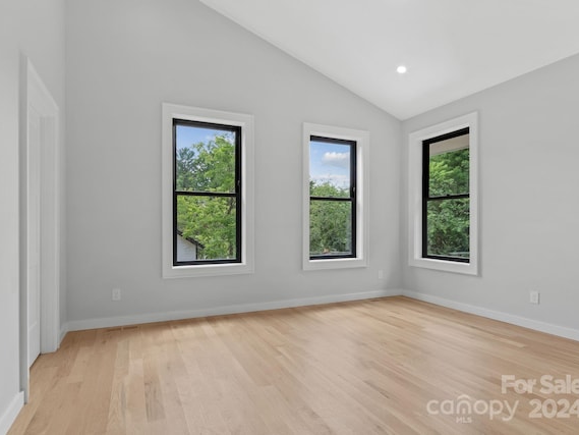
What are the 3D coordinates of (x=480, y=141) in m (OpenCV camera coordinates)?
(2.12, -0.85, 4.11)

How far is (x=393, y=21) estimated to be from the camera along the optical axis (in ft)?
11.7

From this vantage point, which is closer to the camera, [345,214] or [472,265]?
[472,265]

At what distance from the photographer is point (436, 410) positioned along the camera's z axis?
2.04 metres

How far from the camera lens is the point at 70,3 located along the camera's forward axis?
137 inches

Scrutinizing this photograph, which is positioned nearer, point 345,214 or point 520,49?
point 520,49

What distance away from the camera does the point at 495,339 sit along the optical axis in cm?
329

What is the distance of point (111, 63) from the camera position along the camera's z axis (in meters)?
3.62

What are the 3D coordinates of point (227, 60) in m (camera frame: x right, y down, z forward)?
(-0.71, -1.79, 4.16)

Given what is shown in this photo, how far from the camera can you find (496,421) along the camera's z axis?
1932mm

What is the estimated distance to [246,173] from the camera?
4.22 m

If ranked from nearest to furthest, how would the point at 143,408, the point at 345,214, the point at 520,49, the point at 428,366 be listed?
the point at 143,408 → the point at 428,366 → the point at 520,49 → the point at 345,214

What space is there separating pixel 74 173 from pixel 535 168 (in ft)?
14.6

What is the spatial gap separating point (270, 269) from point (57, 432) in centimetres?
276

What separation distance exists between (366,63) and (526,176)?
2.11m

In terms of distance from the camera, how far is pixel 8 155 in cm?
187

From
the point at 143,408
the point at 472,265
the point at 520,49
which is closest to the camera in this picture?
the point at 143,408

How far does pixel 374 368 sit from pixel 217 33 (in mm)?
3786

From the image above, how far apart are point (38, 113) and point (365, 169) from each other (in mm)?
3726

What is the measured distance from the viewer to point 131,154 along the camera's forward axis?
369cm

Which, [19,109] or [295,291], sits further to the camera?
[295,291]

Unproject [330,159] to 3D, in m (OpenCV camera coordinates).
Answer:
(0.55, -0.79, 4.97)

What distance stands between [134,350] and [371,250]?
325 centimetres
